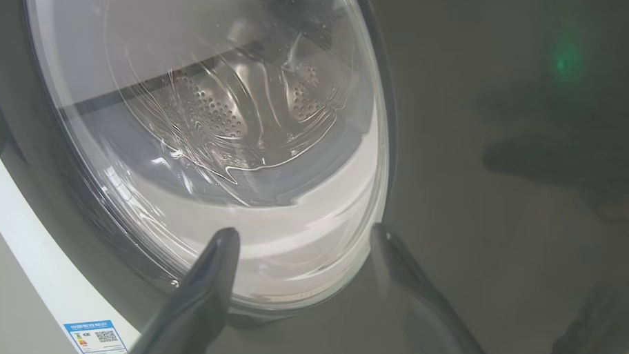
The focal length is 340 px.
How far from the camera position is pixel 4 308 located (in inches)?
24.49

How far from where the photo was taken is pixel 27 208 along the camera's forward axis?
14.05 inches

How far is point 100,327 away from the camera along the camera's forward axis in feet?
1.514

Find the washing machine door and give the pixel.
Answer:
[494,141]

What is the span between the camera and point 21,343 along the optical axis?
0.561 m

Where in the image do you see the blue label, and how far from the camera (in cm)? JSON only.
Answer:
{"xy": [98, 342], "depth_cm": 47.7}

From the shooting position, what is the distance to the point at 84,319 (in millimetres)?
449

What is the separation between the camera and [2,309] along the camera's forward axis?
61.9cm

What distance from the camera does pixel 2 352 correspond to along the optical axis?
1.789ft

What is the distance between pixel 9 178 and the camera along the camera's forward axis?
33.6cm
